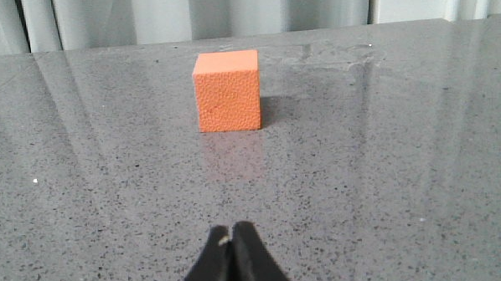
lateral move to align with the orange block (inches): 0.3 to the left
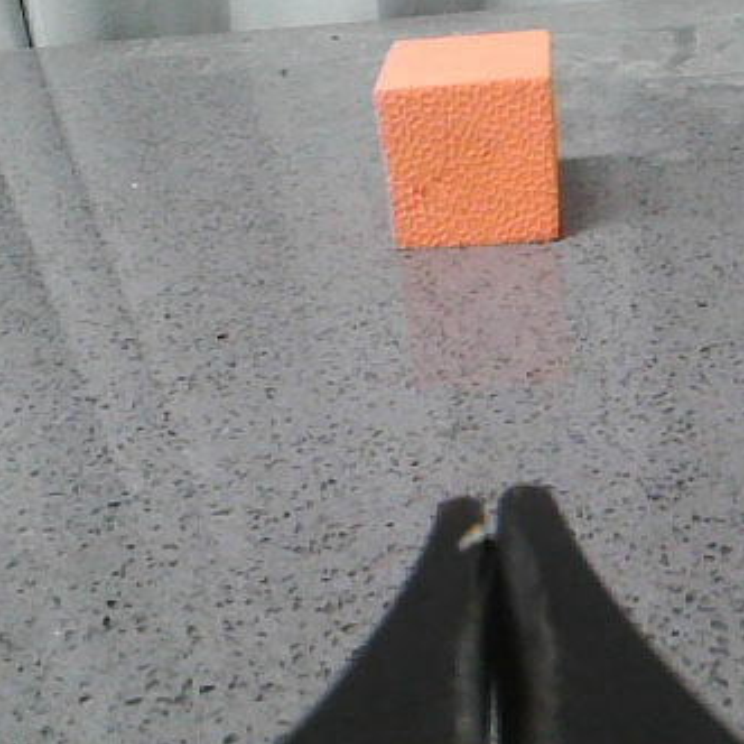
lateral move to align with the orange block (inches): 0.5 to the left
